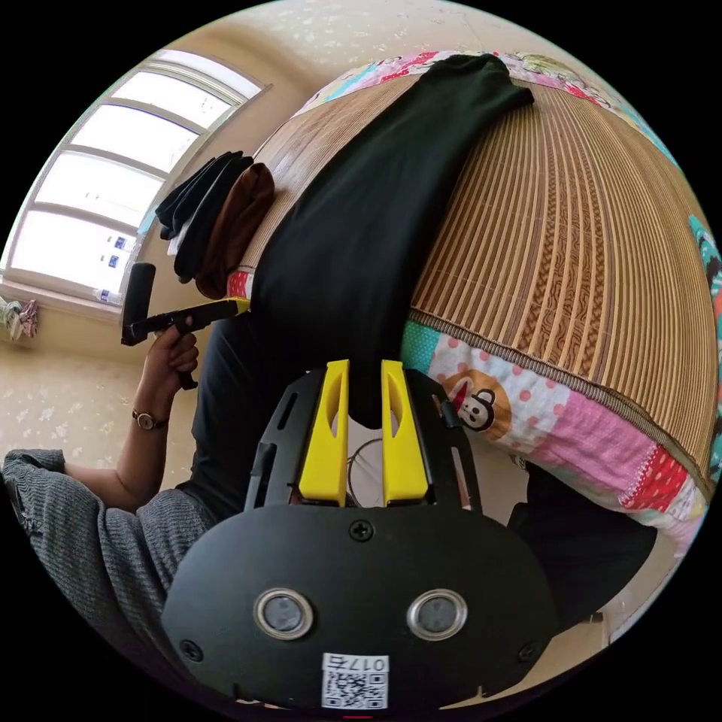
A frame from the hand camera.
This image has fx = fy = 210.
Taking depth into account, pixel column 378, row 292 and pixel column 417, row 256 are 1.9 in apart.
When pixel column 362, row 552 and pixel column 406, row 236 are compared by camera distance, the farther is pixel column 406, row 236.
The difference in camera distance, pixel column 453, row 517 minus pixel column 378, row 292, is -5.0 in.
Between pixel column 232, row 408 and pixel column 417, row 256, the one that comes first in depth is pixel column 417, row 256.
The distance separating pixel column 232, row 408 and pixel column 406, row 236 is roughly 13.4 in.
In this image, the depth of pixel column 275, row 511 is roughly 1.9 in.
